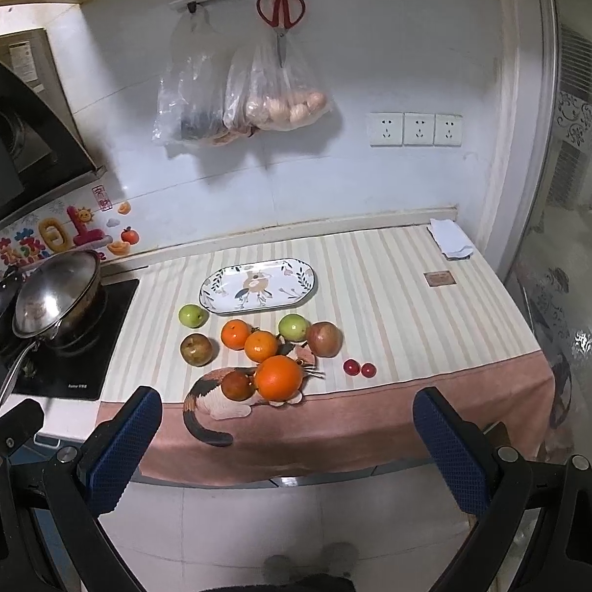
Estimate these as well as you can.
Operator: quick q: the plate near (274,284) or the brown fruit near (323,337), which is smaller in real life?
Robot: The brown fruit
Operator: With the gripper camera view in mind, would the large orange near (279,377) be narrower than 4.4 centimetres?
Robot: No
Operator: Tell me if the large orange near (279,377) is up or down from the plate near (274,284) in this photo.
Robot: Down
Operator: compared to the large orange near (279,377), is the plate near (274,284) closer to or farther from the camera?
Robot: Farther
